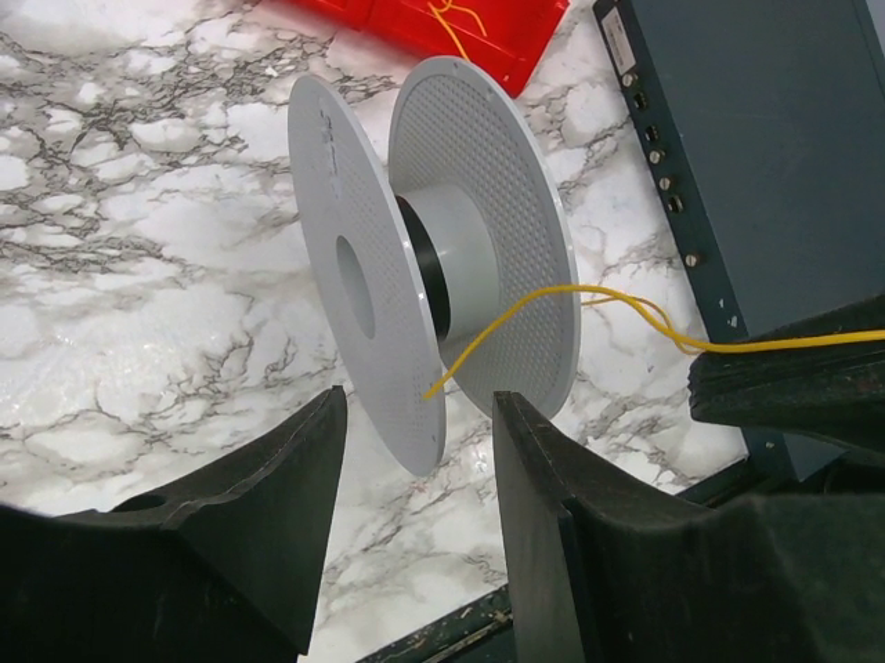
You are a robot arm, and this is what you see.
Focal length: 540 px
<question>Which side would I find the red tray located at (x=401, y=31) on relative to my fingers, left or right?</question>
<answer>left</answer>
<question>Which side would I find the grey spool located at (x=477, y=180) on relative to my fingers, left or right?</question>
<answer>right</answer>
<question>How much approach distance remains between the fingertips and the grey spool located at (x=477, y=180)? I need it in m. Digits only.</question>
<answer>0.137</answer>
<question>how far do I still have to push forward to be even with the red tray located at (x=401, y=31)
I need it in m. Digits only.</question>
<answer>0.318</answer>
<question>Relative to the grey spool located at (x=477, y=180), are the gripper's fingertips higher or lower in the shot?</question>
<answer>lower</answer>
